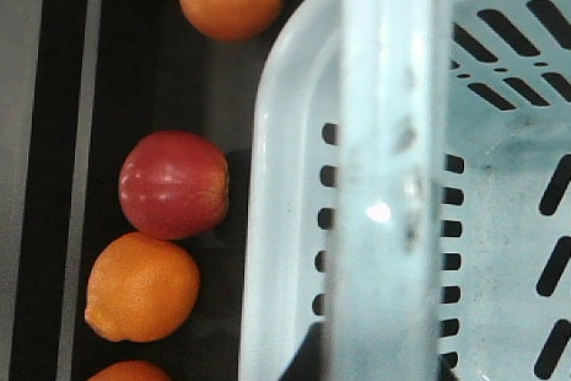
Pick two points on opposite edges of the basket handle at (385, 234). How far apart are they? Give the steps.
Actual size ≈ 1.3 cm
Edges: (333, 233), (439, 237)
Size in the image = √((439 - 333)² + (237 - 233)²) = 106 px
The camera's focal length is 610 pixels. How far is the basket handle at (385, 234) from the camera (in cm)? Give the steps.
Depth = focal length × actual size / size in the image = 610 × 1.3 / 106 = 7.5 cm
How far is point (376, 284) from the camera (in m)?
0.074
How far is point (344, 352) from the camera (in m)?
0.079
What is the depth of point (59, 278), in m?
0.637
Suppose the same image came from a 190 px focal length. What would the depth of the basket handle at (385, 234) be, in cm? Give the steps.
Depth = focal length × actual size / size in the image = 190 × 1.3 / 106 = 2.3 cm
